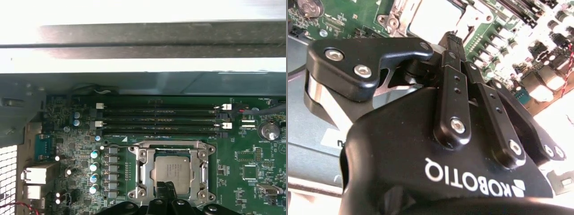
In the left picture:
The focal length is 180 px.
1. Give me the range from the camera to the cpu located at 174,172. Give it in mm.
203 mm or so.
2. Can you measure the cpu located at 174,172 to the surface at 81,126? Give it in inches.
Around 4.9 in, point to point.
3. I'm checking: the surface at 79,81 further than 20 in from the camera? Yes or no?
No.
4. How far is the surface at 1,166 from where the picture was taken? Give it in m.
About 0.166 m from the camera.
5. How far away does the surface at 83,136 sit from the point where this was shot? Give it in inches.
That's 8.6 in.
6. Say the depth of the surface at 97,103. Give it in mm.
The camera is 200 mm from the surface at 97,103.
